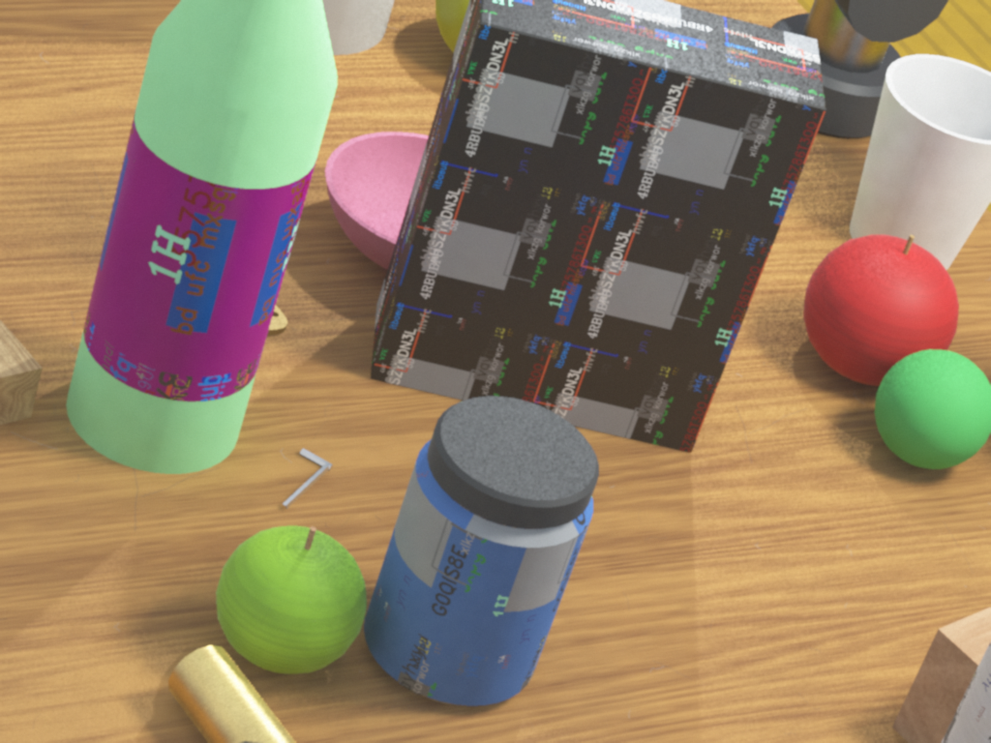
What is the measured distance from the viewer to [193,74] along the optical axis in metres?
1.205

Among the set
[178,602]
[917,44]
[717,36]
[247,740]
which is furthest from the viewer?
[917,44]

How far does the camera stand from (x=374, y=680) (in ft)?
4.080

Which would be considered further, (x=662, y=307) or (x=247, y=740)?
(x=662, y=307)

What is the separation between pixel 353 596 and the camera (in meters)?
1.211

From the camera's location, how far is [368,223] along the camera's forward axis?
59.04 inches

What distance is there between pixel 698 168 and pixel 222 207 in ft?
0.736

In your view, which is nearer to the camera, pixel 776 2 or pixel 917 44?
pixel 776 2

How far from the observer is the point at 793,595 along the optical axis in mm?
1362

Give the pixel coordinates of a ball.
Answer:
(934, 409)

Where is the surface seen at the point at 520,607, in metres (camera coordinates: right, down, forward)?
(0.010, 0.093, 1.210)

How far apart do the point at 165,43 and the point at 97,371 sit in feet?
0.514

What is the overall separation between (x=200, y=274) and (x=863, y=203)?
473 mm

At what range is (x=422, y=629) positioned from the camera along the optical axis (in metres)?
1.220

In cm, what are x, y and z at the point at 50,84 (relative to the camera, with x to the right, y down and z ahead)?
(-22.1, -14.3, 153.0)

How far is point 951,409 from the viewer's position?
1431mm

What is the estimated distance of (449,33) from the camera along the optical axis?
1.625 m

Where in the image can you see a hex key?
(312,480)

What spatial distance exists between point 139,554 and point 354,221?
0.244 metres
